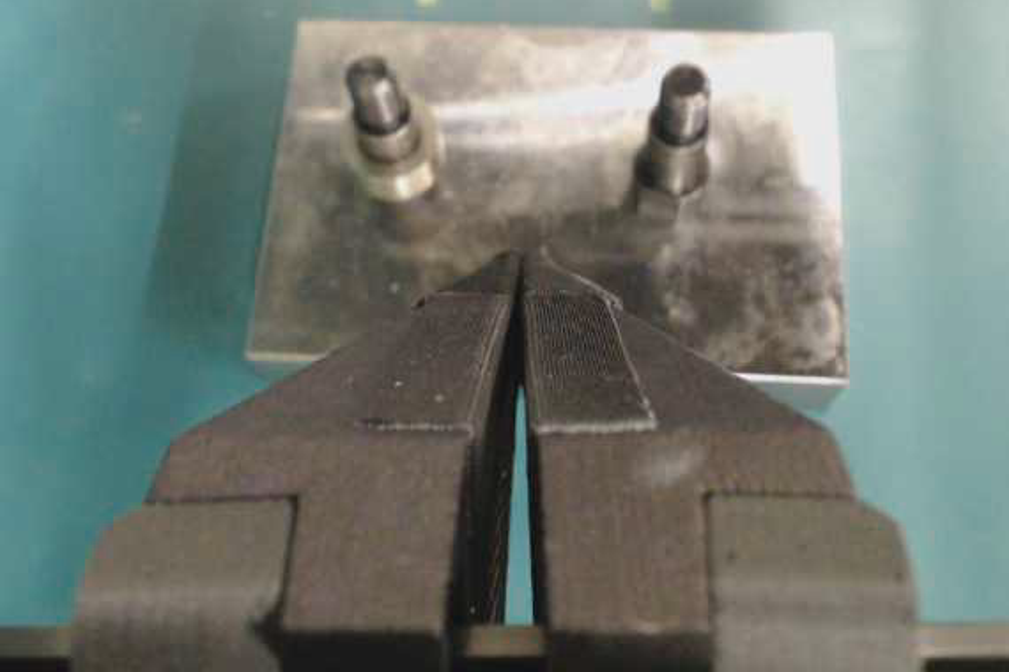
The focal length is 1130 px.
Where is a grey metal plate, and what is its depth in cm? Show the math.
Position in the image: (551, 202)
Edge pixels: (271, 182), (840, 216)
Apparent size = √((840 − 271)² + (216 − 182)²) = 570 px
Actual size ≈ 14.7 cm
Distance from the camera = focal length × actual size / apparent size = 1130 × 14.7 / 570 = 29.1 cm
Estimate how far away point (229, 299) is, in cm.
30.6
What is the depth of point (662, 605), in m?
0.071
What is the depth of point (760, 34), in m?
0.311
